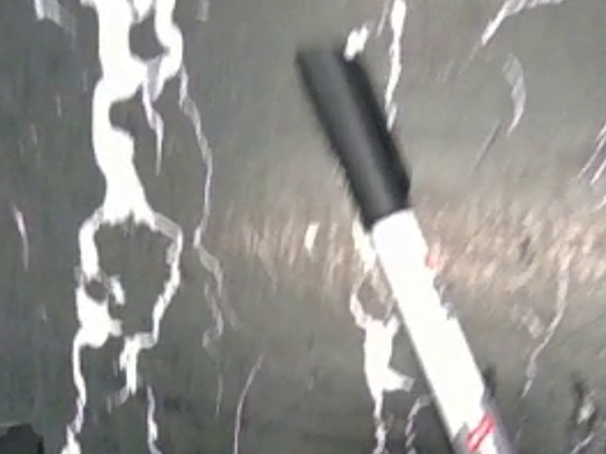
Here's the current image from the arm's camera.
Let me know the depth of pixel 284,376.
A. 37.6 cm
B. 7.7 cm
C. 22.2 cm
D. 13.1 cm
C
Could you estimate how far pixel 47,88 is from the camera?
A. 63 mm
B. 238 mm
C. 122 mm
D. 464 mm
B
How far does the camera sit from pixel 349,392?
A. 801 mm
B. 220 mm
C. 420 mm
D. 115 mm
B
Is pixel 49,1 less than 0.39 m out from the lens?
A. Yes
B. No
A
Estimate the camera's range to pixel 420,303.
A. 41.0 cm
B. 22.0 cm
B
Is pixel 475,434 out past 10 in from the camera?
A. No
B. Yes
A
